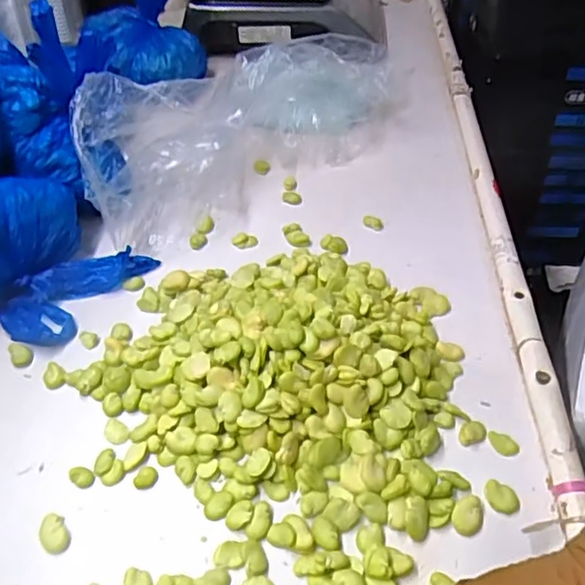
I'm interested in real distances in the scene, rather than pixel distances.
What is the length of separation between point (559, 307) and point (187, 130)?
97.7 cm

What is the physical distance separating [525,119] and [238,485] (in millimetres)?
861

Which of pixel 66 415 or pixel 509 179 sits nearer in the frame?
pixel 66 415

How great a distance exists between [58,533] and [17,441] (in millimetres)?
104

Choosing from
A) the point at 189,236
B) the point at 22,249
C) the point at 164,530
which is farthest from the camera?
the point at 189,236

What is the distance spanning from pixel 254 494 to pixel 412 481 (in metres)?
0.12

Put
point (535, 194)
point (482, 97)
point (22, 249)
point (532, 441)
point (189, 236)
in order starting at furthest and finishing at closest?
point (535, 194)
point (482, 97)
point (189, 236)
point (22, 249)
point (532, 441)

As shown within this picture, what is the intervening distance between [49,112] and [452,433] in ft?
1.74

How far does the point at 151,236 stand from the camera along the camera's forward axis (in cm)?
67.9

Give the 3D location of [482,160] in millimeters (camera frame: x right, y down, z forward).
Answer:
(241, -168, 775)

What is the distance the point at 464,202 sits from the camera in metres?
0.76

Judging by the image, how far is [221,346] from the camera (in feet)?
1.72

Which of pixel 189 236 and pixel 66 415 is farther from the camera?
pixel 189 236

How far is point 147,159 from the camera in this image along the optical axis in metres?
0.69

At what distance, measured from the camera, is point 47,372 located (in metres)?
0.57

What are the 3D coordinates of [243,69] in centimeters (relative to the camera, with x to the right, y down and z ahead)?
(-6.1, -27.5, 75.4)

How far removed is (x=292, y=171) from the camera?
796 millimetres

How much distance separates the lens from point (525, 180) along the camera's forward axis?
1.14 meters

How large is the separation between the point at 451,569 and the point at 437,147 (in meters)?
0.56

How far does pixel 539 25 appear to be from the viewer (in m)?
0.94

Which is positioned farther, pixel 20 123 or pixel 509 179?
pixel 509 179

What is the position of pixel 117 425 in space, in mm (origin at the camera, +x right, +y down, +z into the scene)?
(-153, 116, 533)

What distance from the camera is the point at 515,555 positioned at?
0.46 meters
